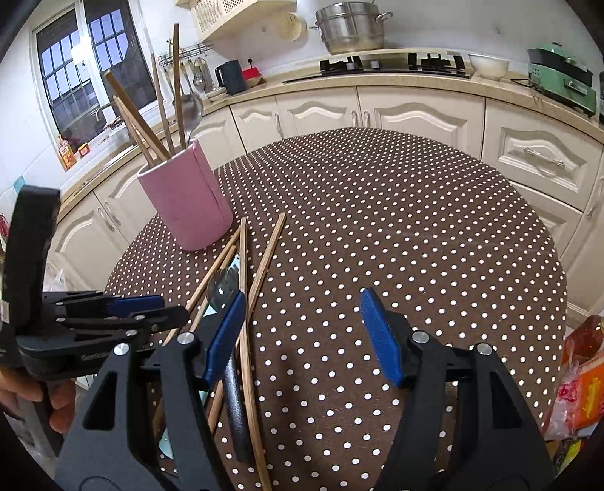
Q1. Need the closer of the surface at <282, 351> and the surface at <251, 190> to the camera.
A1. surface at <282, 351>

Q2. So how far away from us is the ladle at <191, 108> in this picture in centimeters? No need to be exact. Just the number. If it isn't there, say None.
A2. 22

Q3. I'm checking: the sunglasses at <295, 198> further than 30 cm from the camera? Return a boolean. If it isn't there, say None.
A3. None

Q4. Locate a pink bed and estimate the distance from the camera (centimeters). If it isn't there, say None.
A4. None

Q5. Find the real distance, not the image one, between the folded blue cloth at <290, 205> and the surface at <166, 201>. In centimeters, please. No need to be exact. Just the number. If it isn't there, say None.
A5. None

